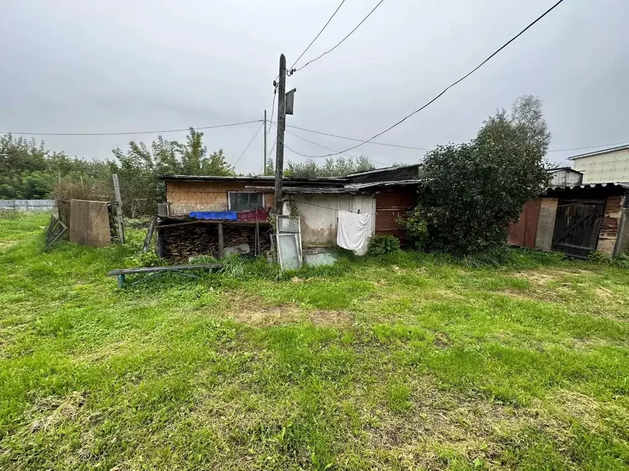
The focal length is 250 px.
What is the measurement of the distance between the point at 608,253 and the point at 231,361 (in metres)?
10.8

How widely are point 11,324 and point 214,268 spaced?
10.4 ft

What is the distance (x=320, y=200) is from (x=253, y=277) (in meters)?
3.43

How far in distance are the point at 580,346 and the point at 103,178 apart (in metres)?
28.3

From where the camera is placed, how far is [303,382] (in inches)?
105

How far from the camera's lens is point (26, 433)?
2.04 m

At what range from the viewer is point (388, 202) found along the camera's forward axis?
8669mm

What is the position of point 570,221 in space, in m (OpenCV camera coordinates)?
(8.41, -0.44, 8.34)

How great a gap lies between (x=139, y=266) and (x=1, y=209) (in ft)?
58.3

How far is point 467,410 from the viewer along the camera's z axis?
237 cm

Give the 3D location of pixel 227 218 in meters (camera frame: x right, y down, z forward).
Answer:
(-2.58, -0.49, 7.53)

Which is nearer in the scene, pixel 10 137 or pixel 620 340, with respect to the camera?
pixel 620 340

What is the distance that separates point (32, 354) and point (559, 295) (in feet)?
28.5

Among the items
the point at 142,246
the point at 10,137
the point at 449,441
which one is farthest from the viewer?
the point at 10,137

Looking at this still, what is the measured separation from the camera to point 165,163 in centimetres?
1591

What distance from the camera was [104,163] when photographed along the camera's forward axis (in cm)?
2793

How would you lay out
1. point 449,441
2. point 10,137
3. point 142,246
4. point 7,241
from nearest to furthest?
1. point 449,441
2. point 142,246
3. point 7,241
4. point 10,137

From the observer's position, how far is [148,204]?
50.3 feet

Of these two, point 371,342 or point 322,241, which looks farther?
point 322,241

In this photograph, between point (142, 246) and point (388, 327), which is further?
point (142, 246)

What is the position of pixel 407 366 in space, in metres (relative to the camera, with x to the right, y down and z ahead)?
(1.08, 1.53, 2.97)

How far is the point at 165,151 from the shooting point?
1619 cm

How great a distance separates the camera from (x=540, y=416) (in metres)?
2.30
